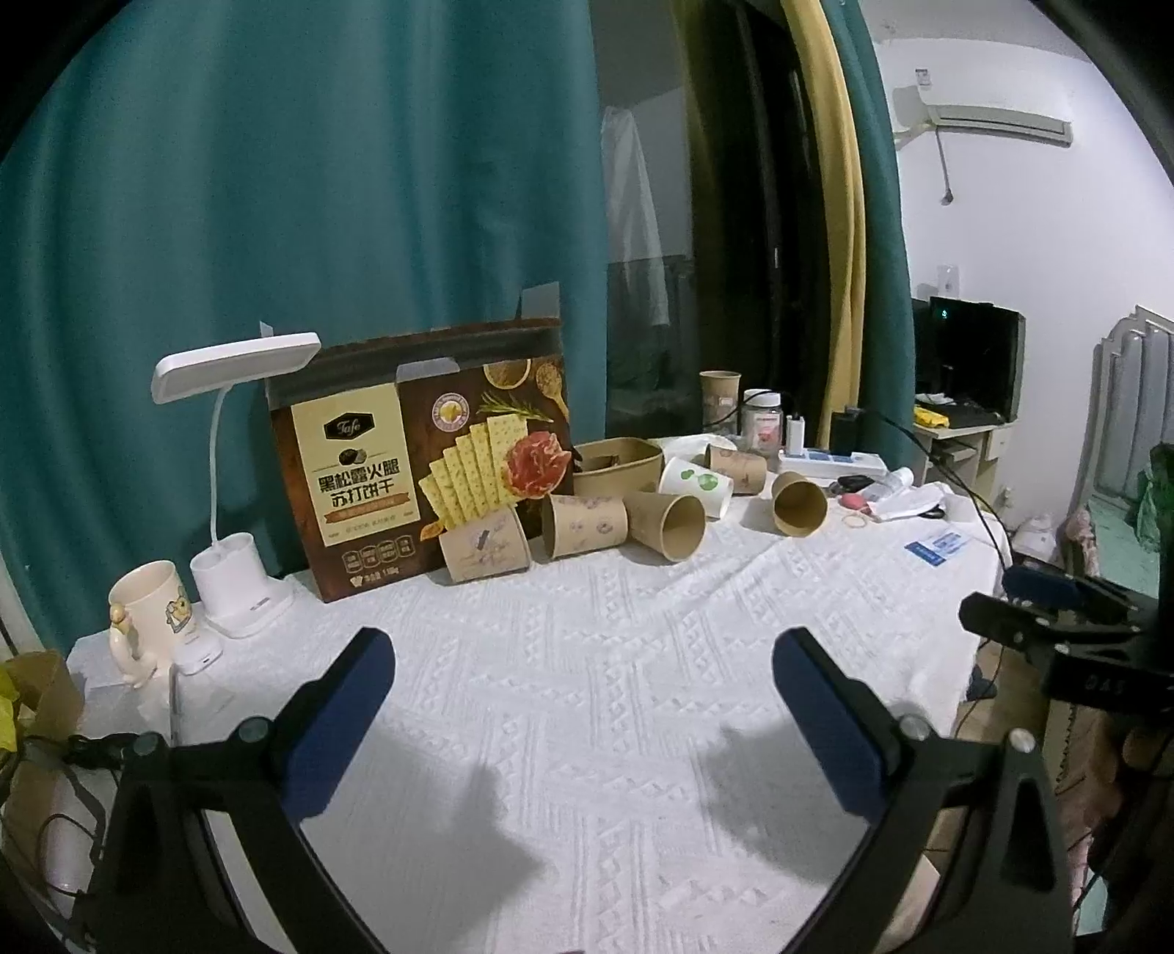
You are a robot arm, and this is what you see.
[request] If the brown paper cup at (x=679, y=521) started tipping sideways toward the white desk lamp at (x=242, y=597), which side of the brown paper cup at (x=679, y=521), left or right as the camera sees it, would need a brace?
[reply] Left.
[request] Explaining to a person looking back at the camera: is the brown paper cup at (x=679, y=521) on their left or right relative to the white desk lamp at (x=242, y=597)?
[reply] Left.
